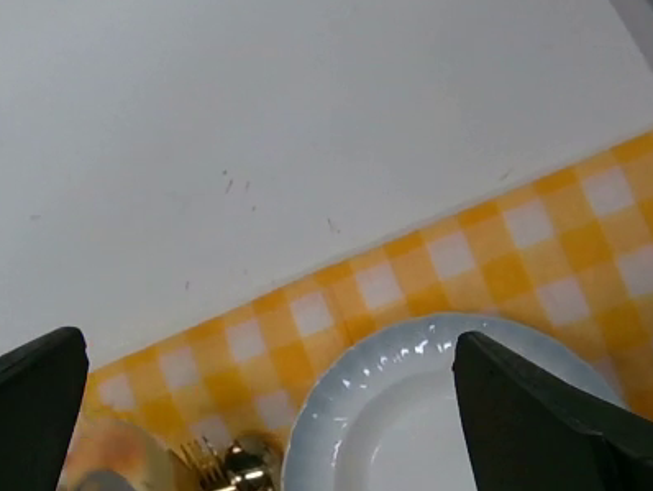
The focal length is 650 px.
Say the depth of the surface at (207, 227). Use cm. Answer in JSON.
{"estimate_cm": 47.9}
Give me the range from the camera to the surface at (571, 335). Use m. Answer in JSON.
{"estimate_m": 0.397}
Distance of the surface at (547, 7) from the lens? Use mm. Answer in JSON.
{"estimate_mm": 455}
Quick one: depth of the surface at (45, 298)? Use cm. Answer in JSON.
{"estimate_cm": 49.9}
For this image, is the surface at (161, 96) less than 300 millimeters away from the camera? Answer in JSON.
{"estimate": false}
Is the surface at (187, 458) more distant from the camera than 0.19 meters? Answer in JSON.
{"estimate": true}
